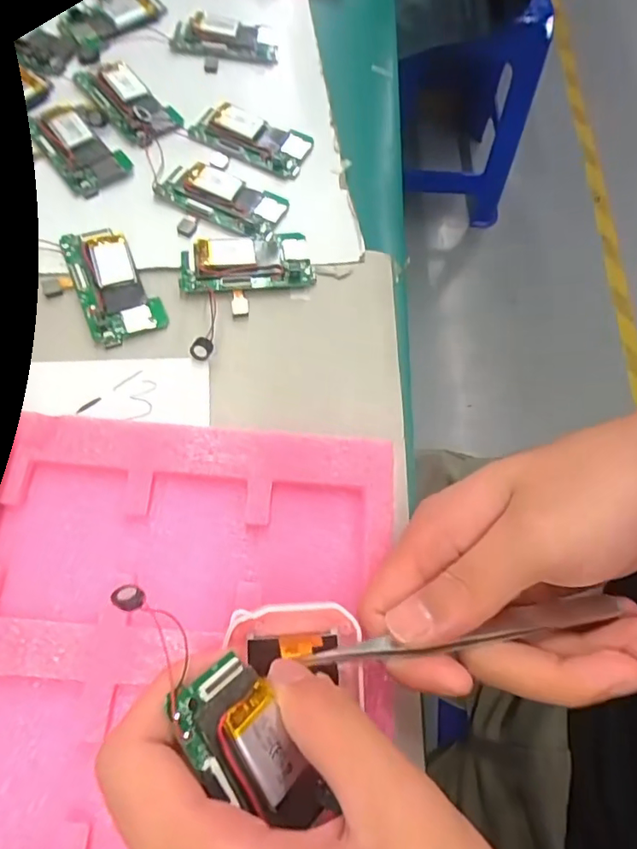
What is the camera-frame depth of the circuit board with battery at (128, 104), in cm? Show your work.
Edges: (79, 71), (151, 144)
Actual size across the line of sight ~ 6.5 cm
Size in pixels = sqrt((151 - 79)**2 + (144 - 71)**2) = 103 px
Focal length ~ 550 px
Distance = focal length * actual size / size in pixels = 550 * 6.5 / 103 = 34.7 cm
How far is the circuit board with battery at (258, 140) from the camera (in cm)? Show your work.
Edges: (200, 118), (305, 161)
Actual size across the line of sight ~ 7.1 cm
Size in pixels = sqrt((305 - 200)**2 + (161 - 118)**2) = 113 px
Distance = focal length * actual size / size in pixels = 550 * 7.1 / 113 = 34.6 cm
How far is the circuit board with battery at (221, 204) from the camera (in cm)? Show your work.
Edges: (168, 176), (278, 227)
Actual size across the line of sight ~ 7.0 cm
Size in pixels = sqrt((278 - 168)**2 + (227 - 176)**2) = 121 px
Distance = focal length * actual size / size in pixels = 550 * 7.0 / 121 = 31.8 cm
